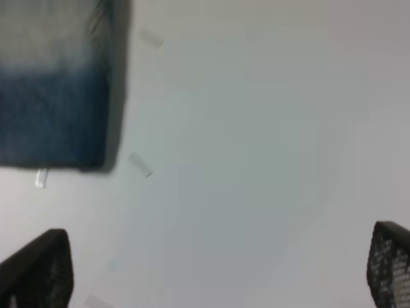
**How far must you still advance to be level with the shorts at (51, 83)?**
Looks like 28.0 centimeters.

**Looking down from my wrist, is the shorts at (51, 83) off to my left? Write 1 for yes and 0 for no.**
1

